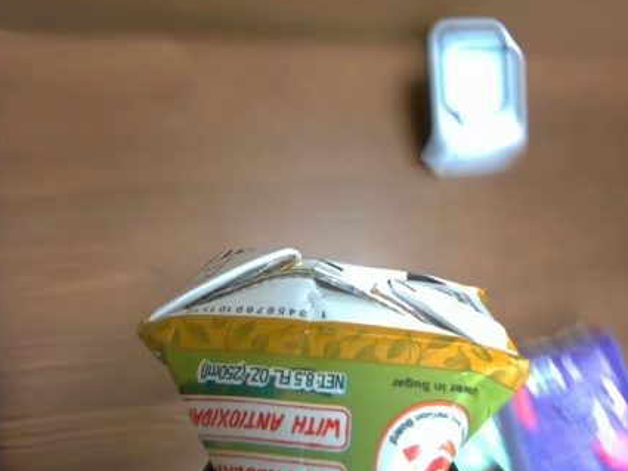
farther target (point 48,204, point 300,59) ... point 300,59
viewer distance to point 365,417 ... 6.2 cm
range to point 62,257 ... 44.7 cm
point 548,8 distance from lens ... 53.6 cm
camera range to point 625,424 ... 42.6 cm
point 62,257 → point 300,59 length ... 32.5 cm
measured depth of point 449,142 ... 47.8 cm
